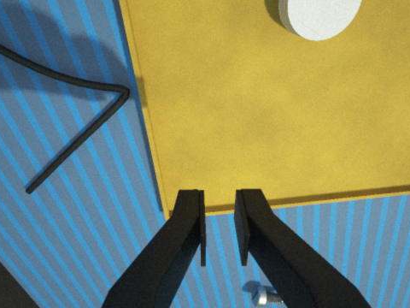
farther from lens, the bolt located at 264,296 or point 82,101 = bolt located at 264,296
larger camera distance point 41,305 or the tray located at 297,99 = point 41,305
the tray located at 297,99–the bolt located at 264,296 distance (mm) = 228
